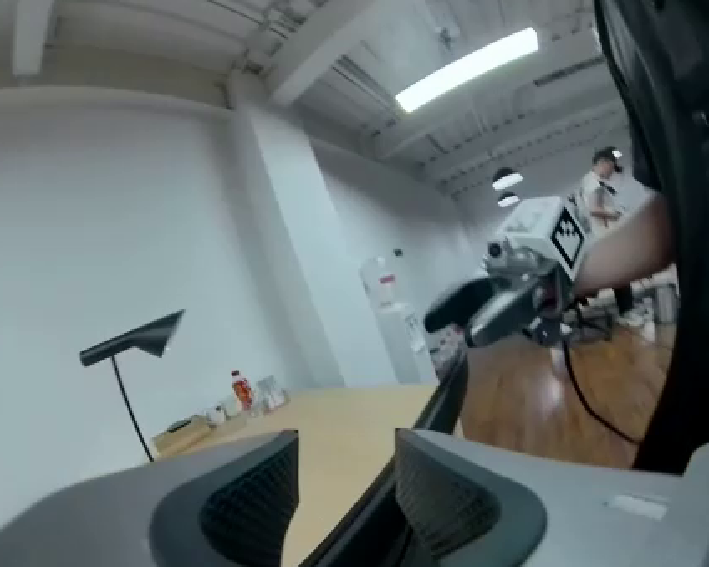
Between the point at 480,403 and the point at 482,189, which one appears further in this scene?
the point at 482,189

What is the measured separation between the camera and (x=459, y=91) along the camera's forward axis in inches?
100.40

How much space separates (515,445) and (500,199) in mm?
5112

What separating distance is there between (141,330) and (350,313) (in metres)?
1.223

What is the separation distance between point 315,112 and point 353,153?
61.8 centimetres

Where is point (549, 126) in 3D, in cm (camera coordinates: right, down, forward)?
(311.1, -259.5, 313.9)

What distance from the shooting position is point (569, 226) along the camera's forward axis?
214 mm

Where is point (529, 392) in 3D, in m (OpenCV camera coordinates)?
(1.256, 0.755, 1.485)

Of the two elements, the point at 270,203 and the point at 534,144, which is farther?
the point at 534,144

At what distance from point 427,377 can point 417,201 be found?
10.357ft

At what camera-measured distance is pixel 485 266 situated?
0.285 m

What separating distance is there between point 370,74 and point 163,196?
2.185 meters

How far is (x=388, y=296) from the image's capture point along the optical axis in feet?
7.028

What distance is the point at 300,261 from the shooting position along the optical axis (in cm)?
141.7

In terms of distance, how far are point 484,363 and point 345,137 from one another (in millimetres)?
2877

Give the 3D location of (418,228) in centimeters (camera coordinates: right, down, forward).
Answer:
(101.8, -88.5, 390.3)

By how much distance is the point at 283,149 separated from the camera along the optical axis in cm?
160.1

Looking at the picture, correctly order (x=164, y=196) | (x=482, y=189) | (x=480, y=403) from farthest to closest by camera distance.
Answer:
(x=482, y=189), (x=480, y=403), (x=164, y=196)

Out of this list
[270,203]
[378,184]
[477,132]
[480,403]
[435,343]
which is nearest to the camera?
[270,203]

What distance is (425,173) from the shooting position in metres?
4.616

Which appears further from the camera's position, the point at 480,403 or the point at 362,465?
the point at 480,403

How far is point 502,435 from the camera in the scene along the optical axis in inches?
47.40

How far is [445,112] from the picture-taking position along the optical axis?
106.06 inches
